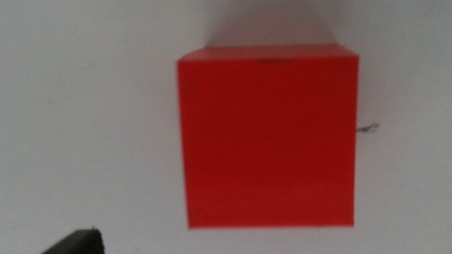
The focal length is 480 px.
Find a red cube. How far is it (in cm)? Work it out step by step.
Pixel: (267, 140)
Opposite edges: (181, 137), (354, 135)
Size in the image = sqrt((354 - 181)**2 + (137 - 135)**2) = 173 px
True size ~ 4.8 cm
Depth = focal length * true size / size in the image = 480 * 4.8 / 173 = 13.3 cm
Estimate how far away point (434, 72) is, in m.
0.178
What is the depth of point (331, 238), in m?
0.196
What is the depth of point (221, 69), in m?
0.129
